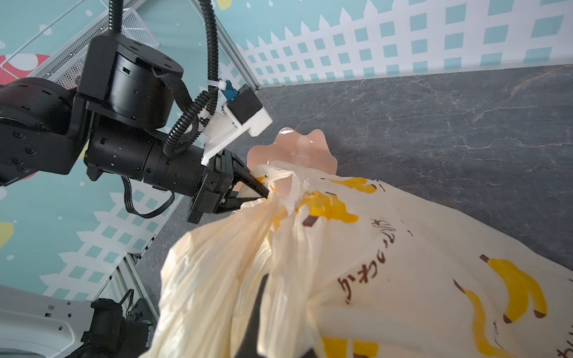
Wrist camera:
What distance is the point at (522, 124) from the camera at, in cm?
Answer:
It's roughly 34.0 centimetres from the lens.
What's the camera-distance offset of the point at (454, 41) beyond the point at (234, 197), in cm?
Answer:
The point at (454, 41) is 14.8 centimetres farther back.
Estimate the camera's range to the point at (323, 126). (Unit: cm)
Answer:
The point at (323, 126) sits about 54.5 centimetres away.
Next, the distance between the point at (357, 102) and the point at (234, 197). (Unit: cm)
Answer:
I get 39.7 centimetres.
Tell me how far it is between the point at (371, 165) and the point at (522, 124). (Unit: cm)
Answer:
About 22.0 centimetres apart.
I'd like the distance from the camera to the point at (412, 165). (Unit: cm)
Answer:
The depth is 38.8 centimetres.
